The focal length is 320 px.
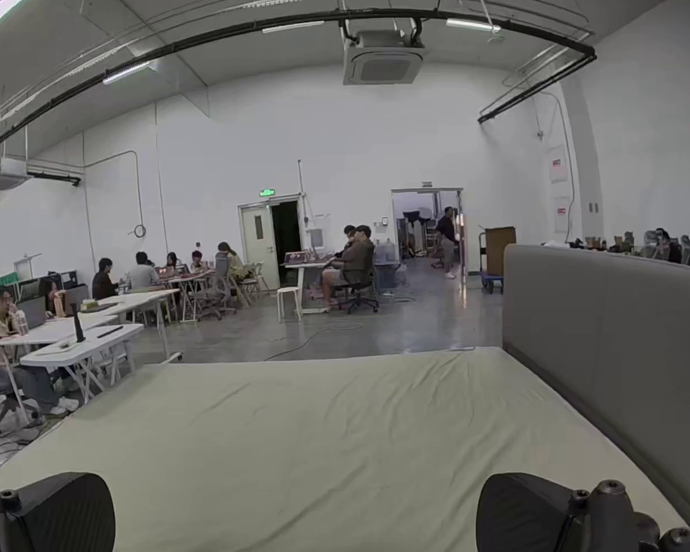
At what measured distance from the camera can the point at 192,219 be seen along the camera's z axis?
7.115m

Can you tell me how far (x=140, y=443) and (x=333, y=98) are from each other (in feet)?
25.462

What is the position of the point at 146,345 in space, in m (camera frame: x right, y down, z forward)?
(-2.615, 0.880, 3.645)

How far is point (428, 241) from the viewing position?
25.393 feet

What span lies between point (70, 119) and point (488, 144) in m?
10.476

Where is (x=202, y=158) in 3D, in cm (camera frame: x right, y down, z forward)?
(-330.6, -291.3, 697.3)

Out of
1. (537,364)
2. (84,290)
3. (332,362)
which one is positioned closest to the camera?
(537,364)

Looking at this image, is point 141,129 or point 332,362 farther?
point 141,129

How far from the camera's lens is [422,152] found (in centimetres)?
716.8

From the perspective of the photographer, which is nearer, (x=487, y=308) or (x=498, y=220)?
(x=487, y=308)

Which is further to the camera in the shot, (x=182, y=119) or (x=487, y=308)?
(x=182, y=119)

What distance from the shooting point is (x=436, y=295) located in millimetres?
5637

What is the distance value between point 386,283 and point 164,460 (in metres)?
5.744

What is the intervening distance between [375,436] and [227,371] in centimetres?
87.2

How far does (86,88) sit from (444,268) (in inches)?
309.92

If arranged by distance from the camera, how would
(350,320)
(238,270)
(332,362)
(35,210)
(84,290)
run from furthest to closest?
(35,210), (238,270), (350,320), (84,290), (332,362)

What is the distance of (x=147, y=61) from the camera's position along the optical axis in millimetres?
2982

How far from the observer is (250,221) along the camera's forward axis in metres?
7.228

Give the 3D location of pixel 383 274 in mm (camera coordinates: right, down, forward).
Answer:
(749, -41, 6303)

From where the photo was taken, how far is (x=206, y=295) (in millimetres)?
4931

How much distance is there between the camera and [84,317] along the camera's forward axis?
1.894 meters

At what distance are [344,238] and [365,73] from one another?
3.921 m

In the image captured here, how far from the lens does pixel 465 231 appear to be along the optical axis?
24.162ft
